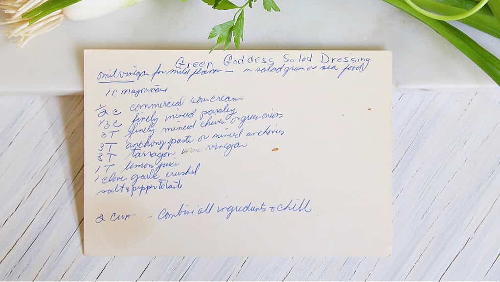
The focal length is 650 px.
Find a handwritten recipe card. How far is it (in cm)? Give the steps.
Location: (237, 153)
Endpoints: (86, 151), (389, 153)
Apparent span = sqrt((389 - 86)^2 + (153 - 151)^2) = 303 px
Physical span ≈ 13.6 cm
Depth = focal length * physical span / apparent span = 650 * 13.6 / 303 = 29.2 cm
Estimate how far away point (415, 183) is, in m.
0.308
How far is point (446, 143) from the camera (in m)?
0.309
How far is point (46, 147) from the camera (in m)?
0.296
